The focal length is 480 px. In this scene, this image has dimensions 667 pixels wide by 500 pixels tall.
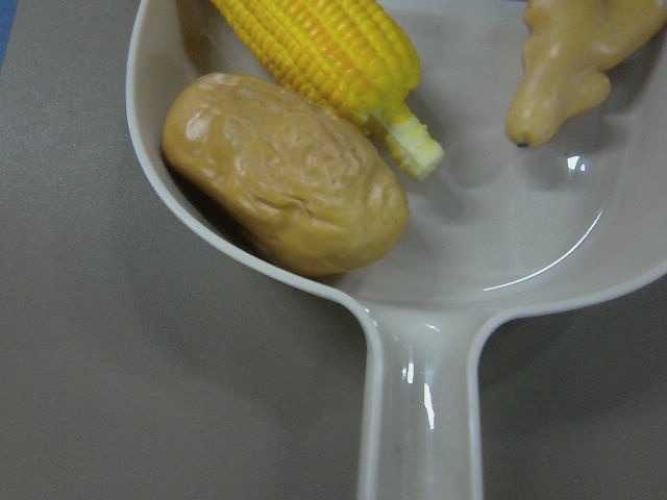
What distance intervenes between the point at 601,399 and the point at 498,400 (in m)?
0.043

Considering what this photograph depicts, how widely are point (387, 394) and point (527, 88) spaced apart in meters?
0.139

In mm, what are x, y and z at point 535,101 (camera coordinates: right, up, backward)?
(81, 61, -195)

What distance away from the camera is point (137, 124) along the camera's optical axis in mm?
162

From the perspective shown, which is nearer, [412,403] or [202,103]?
[412,403]

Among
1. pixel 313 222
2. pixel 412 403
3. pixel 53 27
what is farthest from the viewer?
pixel 53 27

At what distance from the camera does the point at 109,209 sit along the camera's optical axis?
0.698 feet

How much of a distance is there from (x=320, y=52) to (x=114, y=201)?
111 mm

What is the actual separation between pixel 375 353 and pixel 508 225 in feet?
0.359

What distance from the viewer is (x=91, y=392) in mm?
196

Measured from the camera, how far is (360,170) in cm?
16.6

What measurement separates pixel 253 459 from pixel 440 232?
0.398ft

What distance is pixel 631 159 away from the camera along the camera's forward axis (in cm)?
21.7

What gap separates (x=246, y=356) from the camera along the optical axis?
7.89 inches

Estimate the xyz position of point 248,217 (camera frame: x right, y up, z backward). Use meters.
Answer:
(-0.028, 0.012, -0.162)

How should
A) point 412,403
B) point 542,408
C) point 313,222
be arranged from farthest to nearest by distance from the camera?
point 542,408 → point 313,222 → point 412,403

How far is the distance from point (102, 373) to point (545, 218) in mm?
199

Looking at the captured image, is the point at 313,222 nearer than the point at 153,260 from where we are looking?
Yes

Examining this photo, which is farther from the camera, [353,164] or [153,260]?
[153,260]

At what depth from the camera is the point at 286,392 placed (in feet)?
0.648

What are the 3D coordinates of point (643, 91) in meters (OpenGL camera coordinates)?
(0.144, 0.075, -0.224)

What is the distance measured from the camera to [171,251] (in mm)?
209

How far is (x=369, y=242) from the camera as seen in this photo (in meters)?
0.167
